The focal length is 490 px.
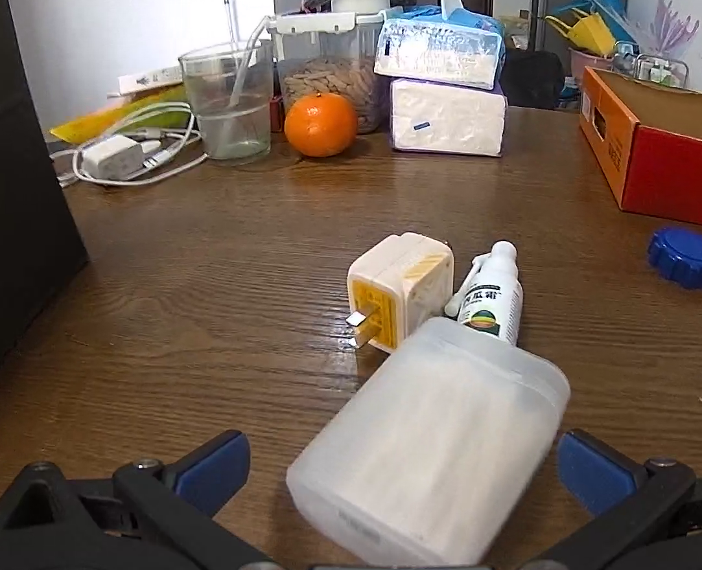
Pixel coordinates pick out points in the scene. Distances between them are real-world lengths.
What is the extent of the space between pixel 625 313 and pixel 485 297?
94 millimetres

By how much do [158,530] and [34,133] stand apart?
0.946ft

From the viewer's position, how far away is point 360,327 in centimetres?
21.6

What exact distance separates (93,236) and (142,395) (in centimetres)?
19.7

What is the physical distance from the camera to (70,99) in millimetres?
2890

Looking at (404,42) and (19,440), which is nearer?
(19,440)

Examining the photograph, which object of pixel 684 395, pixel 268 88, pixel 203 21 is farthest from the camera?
pixel 203 21

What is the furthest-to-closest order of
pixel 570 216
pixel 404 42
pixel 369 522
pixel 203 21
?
1. pixel 203 21
2. pixel 404 42
3. pixel 570 216
4. pixel 369 522

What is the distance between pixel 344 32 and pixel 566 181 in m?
0.240

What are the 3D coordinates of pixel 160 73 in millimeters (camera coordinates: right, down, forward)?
(-223, -243, 490)

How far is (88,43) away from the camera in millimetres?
2601

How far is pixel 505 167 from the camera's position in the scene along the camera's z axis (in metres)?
0.391

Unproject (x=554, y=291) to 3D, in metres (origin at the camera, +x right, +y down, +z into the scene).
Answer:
(0.113, 0.003, 0.255)

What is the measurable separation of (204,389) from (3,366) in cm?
14.7

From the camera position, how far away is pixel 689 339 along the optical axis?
213 millimetres

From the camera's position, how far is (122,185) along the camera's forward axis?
42.8cm

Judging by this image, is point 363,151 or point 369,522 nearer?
point 369,522

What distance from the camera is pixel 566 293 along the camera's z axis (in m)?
0.253

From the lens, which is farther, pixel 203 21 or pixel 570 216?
pixel 203 21

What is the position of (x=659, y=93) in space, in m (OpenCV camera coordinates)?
(0.342, -0.227, 0.440)

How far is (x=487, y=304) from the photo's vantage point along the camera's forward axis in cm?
20.5

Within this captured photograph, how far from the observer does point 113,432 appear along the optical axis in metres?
0.198

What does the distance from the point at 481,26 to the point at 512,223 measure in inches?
7.51
